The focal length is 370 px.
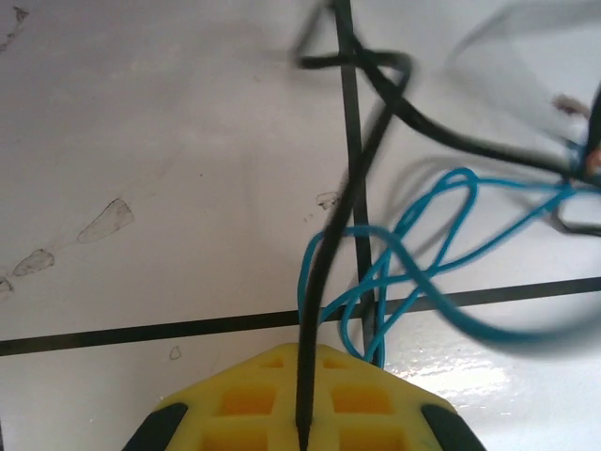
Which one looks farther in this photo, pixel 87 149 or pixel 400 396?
pixel 87 149

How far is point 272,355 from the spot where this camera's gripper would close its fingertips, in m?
0.013

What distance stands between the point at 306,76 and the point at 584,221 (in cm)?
8.5

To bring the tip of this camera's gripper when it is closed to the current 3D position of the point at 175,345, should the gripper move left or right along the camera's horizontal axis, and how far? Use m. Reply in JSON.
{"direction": "left", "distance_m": 0.034}

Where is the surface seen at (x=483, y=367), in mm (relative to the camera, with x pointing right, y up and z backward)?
(51, -39, -102)

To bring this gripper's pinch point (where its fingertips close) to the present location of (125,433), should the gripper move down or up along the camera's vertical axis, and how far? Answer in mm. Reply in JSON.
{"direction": "down", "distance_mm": 20}

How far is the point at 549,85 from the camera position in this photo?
3.87 inches

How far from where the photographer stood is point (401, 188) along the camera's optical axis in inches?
3.84

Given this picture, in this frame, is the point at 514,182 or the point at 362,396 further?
the point at 514,182

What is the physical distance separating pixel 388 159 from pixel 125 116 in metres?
0.068

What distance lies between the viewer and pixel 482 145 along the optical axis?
9.8cm

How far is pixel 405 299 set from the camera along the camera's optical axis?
0.326 feet

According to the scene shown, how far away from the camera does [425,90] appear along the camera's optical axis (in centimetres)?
9.7

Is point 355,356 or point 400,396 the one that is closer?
point 400,396

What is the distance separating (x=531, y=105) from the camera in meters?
0.098

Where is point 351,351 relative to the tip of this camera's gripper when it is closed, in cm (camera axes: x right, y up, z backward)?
(1.3, 0.1, -0.5)

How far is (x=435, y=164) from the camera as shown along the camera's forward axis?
0.098 meters

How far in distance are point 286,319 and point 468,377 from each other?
0.053 m

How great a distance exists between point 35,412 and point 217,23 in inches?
4.35

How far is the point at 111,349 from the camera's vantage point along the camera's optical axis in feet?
0.314

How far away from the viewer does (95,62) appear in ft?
0.301

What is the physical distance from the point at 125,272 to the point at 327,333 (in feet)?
0.180

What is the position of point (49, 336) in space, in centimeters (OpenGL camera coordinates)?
(-6.4, -2.8, -9.5)

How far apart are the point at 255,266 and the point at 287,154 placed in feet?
0.098

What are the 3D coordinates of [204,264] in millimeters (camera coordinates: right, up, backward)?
(-24, -10, -96)
